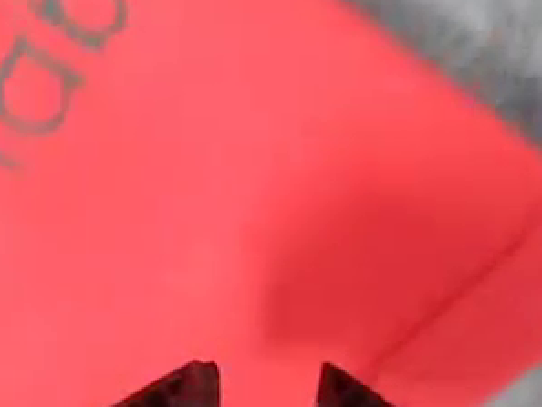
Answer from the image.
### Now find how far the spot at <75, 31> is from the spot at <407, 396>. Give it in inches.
Approximately 3.3 inches

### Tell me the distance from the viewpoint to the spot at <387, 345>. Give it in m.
Approximately 0.145 meters

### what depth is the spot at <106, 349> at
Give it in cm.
Approximately 14.5 centimeters

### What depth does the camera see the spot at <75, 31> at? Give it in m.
Approximately 0.127 meters

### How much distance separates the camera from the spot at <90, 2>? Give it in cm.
Approximately 12.6 centimeters

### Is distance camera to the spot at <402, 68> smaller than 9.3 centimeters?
No

